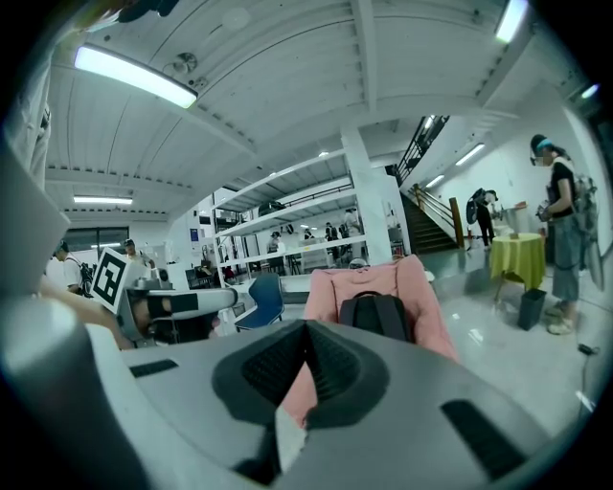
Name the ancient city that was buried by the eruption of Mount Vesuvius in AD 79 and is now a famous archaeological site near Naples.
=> Pompeii
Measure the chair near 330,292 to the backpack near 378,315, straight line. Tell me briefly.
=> That's roughly 0.3 m.
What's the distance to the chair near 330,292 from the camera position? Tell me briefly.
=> It's roughly 0.8 m from the lens.
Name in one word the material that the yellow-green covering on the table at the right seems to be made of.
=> Fabric
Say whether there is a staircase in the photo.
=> Yes, there is a staircase in the background.
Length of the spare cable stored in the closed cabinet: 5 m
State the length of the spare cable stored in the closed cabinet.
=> The spare cable is 5 m long.
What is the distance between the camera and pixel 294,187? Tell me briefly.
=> It's roughly 1.9 m from the lens.
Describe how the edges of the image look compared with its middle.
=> The corners are dark and the view is curved, as with a fisheye lens.
